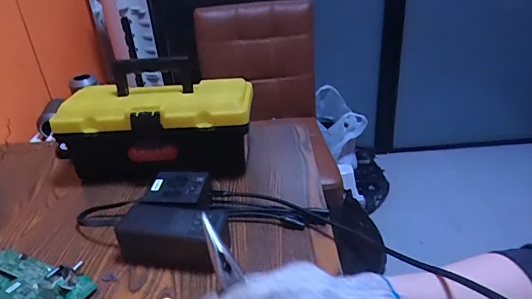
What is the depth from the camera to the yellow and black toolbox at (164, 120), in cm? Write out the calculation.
Edge pixels: (49, 124), (250, 115)
Physical span parallel to the image plane ~ 32.7 cm
Span in the image = sqrt((250 - 49)**2 + (124 - 115)**2) = 201 px
Focal length ~ 410 px
Depth = focal length * physical span / span in the image = 410 * 32.7 / 201 = 66.7 cm
